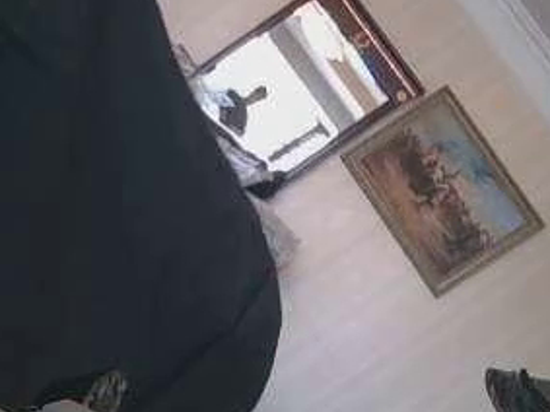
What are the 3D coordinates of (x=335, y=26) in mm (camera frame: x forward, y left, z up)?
(3677, -289, 866)

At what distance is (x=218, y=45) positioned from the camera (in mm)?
3754

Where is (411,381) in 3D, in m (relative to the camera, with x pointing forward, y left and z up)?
(3.597, -0.641, -0.832)

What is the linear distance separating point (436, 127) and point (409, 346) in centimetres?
105.3

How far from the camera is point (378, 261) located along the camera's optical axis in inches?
143.38

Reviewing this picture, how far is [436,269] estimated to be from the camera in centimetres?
361.1

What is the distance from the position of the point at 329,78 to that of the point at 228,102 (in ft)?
1.634

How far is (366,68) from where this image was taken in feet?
11.991

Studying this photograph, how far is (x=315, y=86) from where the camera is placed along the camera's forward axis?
3664mm

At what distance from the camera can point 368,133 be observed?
364.0 cm

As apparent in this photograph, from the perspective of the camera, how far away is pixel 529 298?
358.7 centimetres

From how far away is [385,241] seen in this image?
3.646 m

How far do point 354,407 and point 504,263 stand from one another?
3.221 feet

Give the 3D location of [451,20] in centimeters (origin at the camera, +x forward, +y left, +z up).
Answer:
(369.3, -85.5, 89.9)

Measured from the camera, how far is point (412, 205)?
11.921ft
